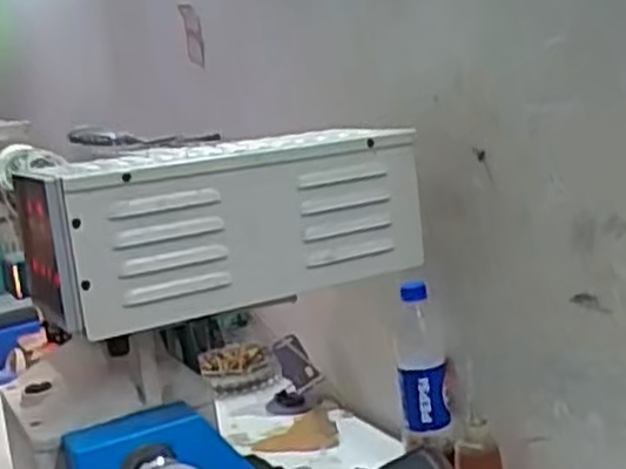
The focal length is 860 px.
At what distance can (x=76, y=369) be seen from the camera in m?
0.856

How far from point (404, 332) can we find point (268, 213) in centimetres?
32.3

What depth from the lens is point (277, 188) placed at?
751mm

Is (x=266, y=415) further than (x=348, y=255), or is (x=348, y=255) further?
(x=266, y=415)

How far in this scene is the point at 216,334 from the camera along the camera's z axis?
1490 mm

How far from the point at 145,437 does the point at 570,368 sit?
39.6 cm

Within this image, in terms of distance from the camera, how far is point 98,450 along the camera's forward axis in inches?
28.91

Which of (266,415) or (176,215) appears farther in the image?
(266,415)

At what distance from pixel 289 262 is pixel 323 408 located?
55.3cm

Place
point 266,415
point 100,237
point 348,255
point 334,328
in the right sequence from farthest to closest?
point 334,328 > point 266,415 > point 348,255 > point 100,237

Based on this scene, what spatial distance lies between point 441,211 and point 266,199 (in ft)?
0.945

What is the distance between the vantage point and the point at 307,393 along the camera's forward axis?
1247 mm

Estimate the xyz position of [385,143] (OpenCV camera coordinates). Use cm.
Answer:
(6.8, -8.5, 80.1)

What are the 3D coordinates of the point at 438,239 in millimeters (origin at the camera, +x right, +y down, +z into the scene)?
(145, 6, 995)

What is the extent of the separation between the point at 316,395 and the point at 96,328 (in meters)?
0.589

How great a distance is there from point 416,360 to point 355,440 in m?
0.208

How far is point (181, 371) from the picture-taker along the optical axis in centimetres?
82.3

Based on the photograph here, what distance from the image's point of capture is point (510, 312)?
866 millimetres

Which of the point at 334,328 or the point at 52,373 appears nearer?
the point at 52,373

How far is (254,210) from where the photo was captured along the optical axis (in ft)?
2.448

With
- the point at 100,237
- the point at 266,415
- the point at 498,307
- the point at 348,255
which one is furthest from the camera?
the point at 266,415

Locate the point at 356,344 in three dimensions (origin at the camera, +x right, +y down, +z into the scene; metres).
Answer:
(0.077, 0.194, 1.527)

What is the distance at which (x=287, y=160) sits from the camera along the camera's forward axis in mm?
763
